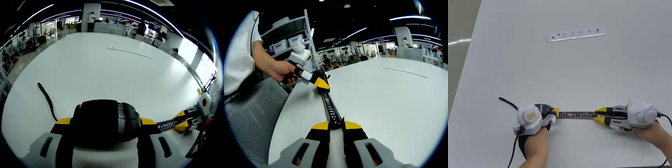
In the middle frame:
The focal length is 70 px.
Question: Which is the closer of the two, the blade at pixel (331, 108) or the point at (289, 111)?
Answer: The nearer one is the blade at pixel (331, 108).

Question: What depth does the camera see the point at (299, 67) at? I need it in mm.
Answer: Roughly 210 millimetres.

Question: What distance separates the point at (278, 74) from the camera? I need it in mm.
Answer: I'd estimate 192 millimetres.

